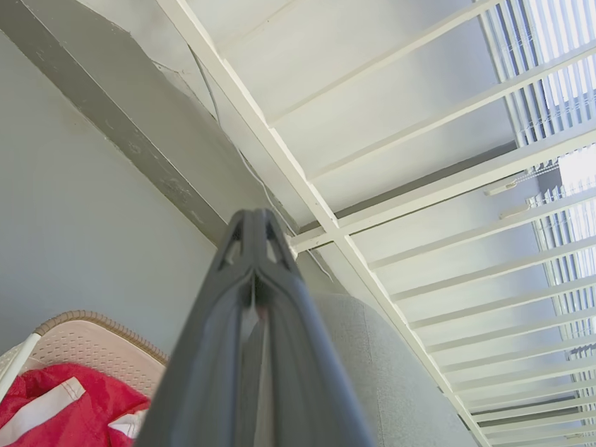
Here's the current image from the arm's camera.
Question: Where along the depth axis is the surface at x=10, y=119, counting from the camera? Answer in m. Just the number.
Answer: 0.46

Question: Where along the depth axis is the surface at x=524, y=369, counting from the camera? Answer in m. Just the number.
Answer: 1.47

Question: Where along the depth axis is the surface at x=34, y=200, counting from the camera? Answer in m. Just the number.
Answer: 0.47

Question: Where along the depth axis is the surface at x=590, y=310, counting from the camera? Answer in m. Just the number.
Answer: 1.25

Question: Where along the depth axis is the surface at x=523, y=284, counting from the camera? Answer in m. Just the number.
Answer: 1.21

